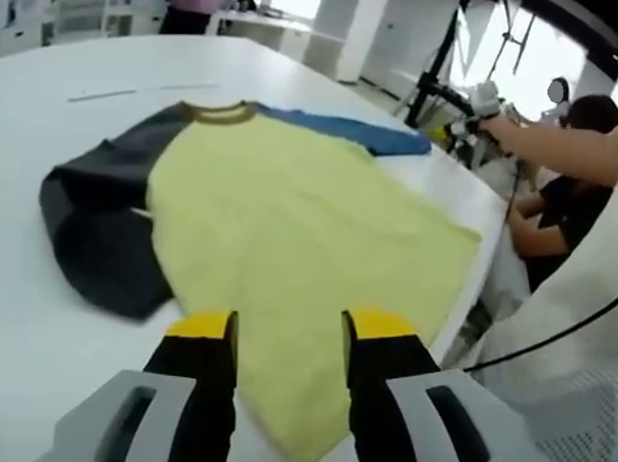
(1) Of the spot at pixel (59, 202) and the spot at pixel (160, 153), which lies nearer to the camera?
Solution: the spot at pixel (59, 202)
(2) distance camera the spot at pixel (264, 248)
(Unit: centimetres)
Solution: 23.7 centimetres
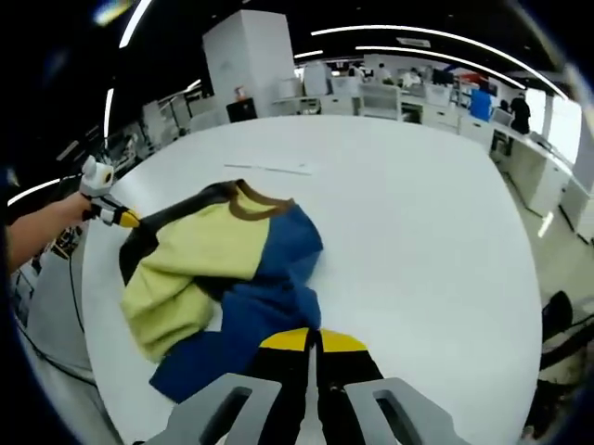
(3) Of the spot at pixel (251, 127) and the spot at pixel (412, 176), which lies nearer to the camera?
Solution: the spot at pixel (412, 176)
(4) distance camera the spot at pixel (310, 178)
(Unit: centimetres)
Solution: 36.1 centimetres
